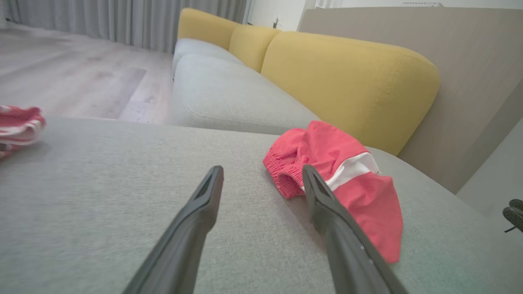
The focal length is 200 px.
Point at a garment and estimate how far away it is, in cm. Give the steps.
Position in the image: (327, 143)
Edges: (275, 140), (402, 219)
Apparent size = sqrt((402 - 275)^2 + (219 - 140)^2) = 150 px
True size: about 19.6 cm
Distance from the camera = focal length * true size / apparent size = 200 * 19.6 / 150 = 26.1 cm
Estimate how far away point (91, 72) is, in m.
1.50
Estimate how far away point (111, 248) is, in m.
0.15
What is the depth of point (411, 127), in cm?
73.1
